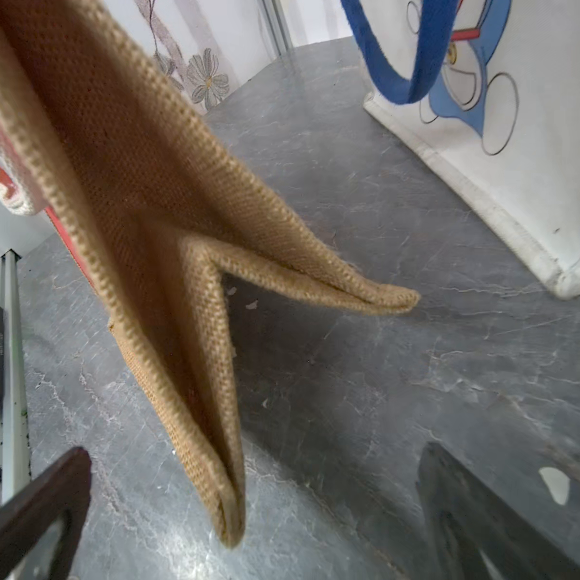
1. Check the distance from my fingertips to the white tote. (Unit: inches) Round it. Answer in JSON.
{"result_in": 8}
